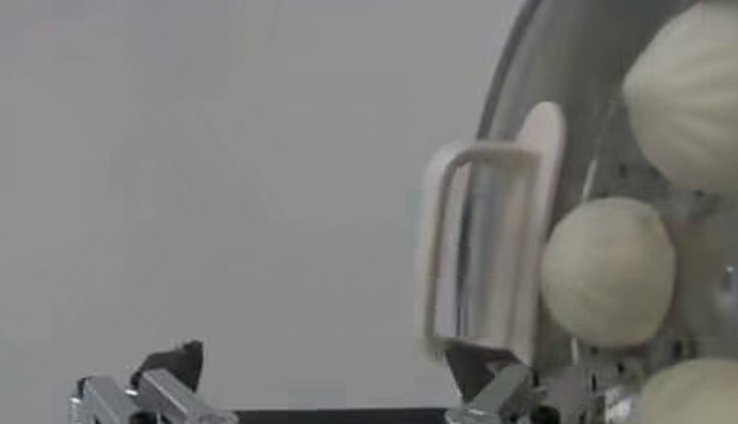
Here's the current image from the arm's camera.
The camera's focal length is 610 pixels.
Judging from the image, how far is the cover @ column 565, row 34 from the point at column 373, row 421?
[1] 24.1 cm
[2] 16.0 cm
[1] 24.1 cm
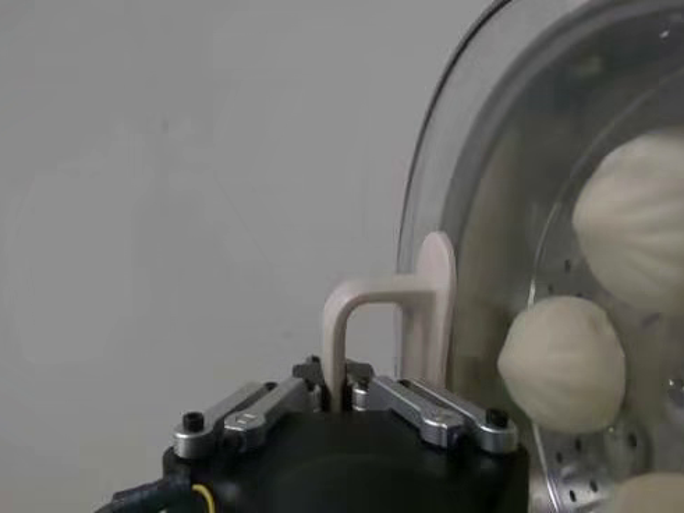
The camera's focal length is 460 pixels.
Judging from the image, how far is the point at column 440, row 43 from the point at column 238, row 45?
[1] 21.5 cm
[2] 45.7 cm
[1] 21.5 cm
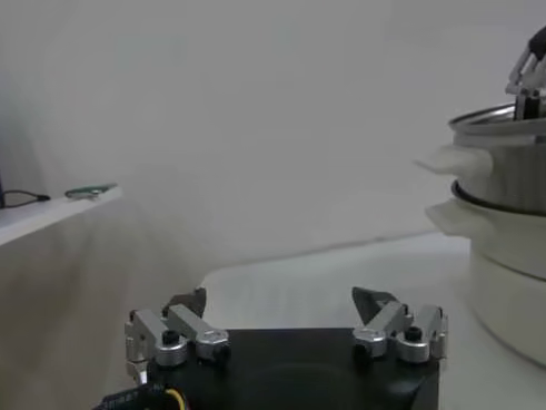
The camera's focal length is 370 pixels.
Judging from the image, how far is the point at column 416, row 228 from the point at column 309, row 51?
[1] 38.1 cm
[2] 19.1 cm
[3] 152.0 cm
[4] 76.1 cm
[1] 38.1 cm
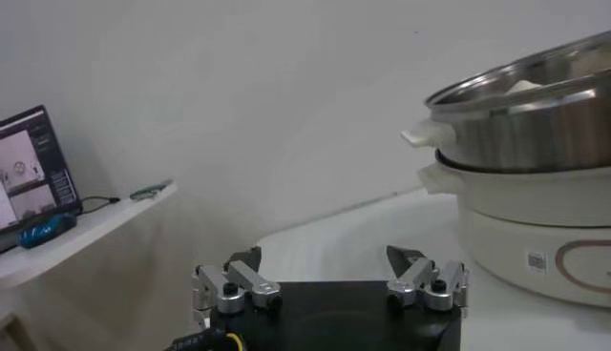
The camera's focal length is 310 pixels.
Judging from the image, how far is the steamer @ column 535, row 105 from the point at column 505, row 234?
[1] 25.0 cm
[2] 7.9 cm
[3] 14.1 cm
[3] 14.1 cm
